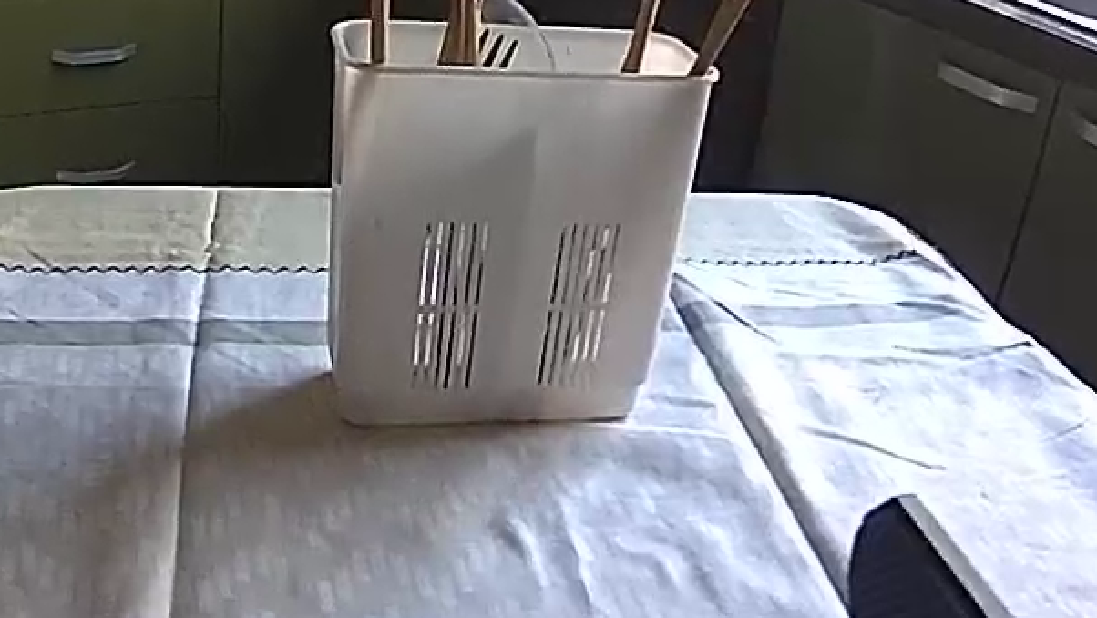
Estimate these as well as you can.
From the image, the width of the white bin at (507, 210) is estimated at 5 inches.
